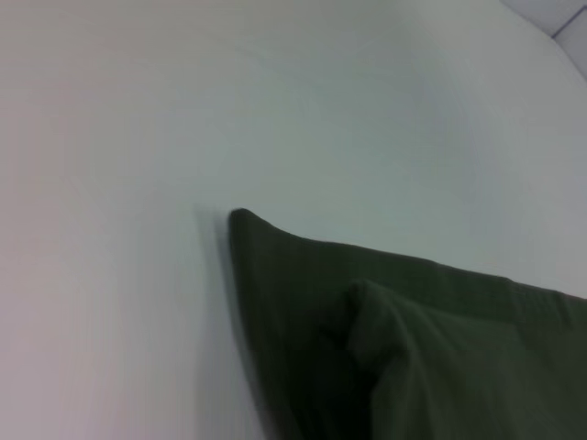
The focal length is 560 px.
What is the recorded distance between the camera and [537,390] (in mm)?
311

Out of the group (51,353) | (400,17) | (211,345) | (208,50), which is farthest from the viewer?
(400,17)

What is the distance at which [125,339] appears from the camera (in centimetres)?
18.7

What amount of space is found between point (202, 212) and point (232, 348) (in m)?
0.065

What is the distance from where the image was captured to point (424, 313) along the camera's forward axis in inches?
11.21

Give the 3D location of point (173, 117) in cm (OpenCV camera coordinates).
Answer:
(-5.5, -5.2, 27.4)

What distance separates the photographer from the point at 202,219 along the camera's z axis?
24.2 cm

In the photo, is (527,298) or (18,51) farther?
(527,298)

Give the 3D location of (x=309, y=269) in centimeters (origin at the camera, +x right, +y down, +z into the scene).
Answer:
(1.0, 2.2, 25.6)

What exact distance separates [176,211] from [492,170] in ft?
1.108

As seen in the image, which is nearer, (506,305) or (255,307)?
(255,307)

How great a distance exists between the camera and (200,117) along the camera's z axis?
0.286 m

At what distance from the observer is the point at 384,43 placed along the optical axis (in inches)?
20.58

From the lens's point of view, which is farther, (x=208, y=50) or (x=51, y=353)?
(x=208, y=50)

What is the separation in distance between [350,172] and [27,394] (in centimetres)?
22.7

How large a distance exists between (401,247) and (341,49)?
203 mm

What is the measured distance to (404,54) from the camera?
534 millimetres

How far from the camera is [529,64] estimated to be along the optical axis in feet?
2.735

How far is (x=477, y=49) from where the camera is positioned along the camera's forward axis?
2.338ft

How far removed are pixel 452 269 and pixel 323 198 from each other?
92 mm

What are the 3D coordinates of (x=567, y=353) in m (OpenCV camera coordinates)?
(0.173, 0.081, 0.349)

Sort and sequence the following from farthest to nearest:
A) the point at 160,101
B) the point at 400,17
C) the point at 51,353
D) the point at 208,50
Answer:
the point at 400,17 > the point at 208,50 > the point at 160,101 > the point at 51,353

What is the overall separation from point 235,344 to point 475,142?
363 millimetres
